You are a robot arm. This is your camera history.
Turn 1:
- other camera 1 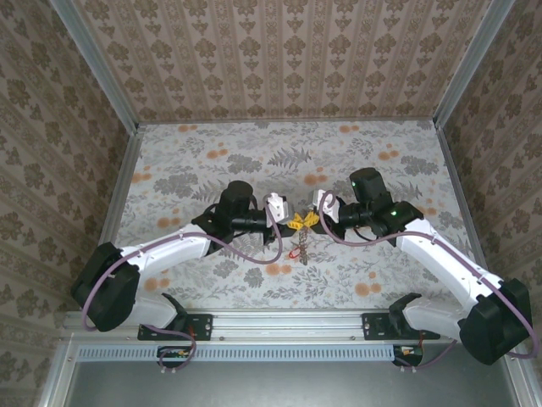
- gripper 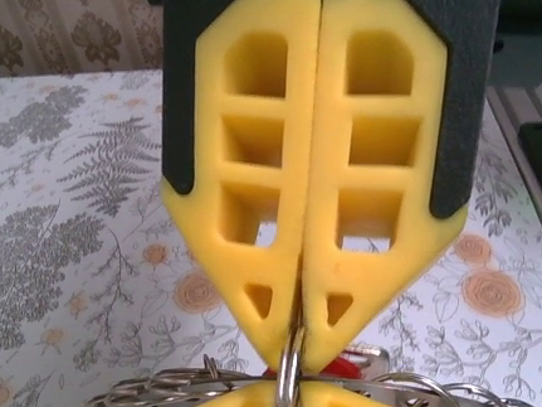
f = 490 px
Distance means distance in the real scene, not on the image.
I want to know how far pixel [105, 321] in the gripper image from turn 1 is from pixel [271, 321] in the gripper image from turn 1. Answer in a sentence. The direct distance between pixel [105, 321] in the gripper image from turn 1 and pixel [271, 321] in the gripper image from turn 1 works out to 0.29 meters.
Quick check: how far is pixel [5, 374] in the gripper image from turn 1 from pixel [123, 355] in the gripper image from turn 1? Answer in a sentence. Going straight from pixel [5, 374] in the gripper image from turn 1 to pixel [123, 355] in the gripper image from turn 1 covers 0.08 meters.
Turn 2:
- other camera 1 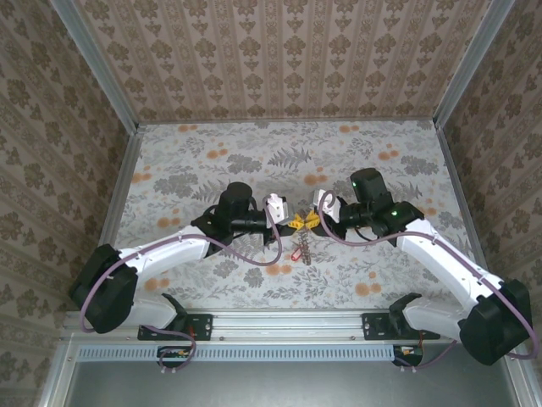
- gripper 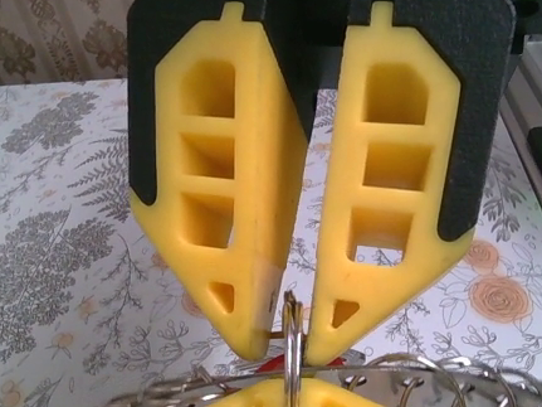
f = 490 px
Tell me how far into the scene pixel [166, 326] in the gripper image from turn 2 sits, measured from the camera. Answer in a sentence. The estimated depth of pixel [166, 326] in the gripper image from turn 2 from the camera is 0.34 meters.
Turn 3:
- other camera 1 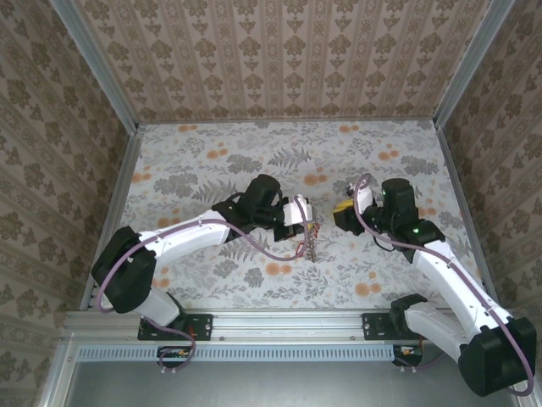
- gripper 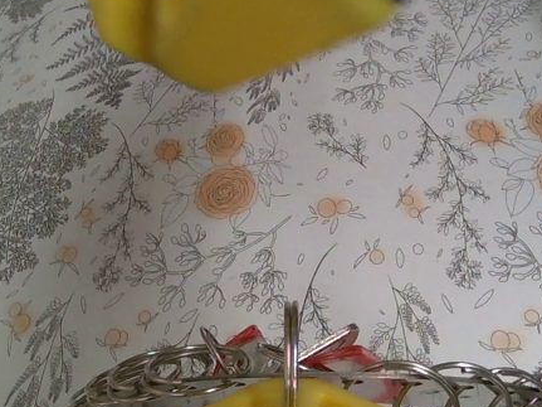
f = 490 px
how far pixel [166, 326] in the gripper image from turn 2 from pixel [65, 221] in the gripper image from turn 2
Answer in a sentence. Going straight from pixel [166, 326] in the gripper image from turn 2 to pixel [65, 221] in the gripper image from turn 2 covers 0.16 meters.
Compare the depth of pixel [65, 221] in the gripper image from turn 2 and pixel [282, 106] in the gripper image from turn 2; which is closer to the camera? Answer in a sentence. Of pixel [282, 106] in the gripper image from turn 2 and pixel [65, 221] in the gripper image from turn 2, the one nearer the lens is pixel [282, 106] in the gripper image from turn 2.
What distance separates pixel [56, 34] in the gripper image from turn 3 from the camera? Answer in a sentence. From the lens, pixel [56, 34] in the gripper image from turn 3 is about 0.43 meters away.
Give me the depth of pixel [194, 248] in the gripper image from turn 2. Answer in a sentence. Seen from the camera, pixel [194, 248] in the gripper image from turn 2 lies at a depth of 0.09 meters.
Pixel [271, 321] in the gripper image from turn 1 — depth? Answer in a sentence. Seen from the camera, pixel [271, 321] in the gripper image from turn 1 lies at a depth of 0.08 meters.
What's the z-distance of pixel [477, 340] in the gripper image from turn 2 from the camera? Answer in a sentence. In camera coordinates, pixel [477, 340] in the gripper image from turn 2 has a depth of 0.30 meters.
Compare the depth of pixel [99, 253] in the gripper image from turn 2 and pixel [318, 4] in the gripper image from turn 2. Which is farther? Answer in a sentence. When pixel [99, 253] in the gripper image from turn 2 and pixel [318, 4] in the gripper image from turn 2 are compared by camera distance, the farther is pixel [99, 253] in the gripper image from turn 2.
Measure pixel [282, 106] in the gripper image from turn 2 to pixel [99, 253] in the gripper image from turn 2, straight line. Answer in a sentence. As the crow flies, pixel [282, 106] in the gripper image from turn 2 to pixel [99, 253] in the gripper image from turn 2 is 0.34 meters.
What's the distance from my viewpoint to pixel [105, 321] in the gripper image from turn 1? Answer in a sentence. From the lens, pixel [105, 321] in the gripper image from turn 1 is about 0.34 meters away.
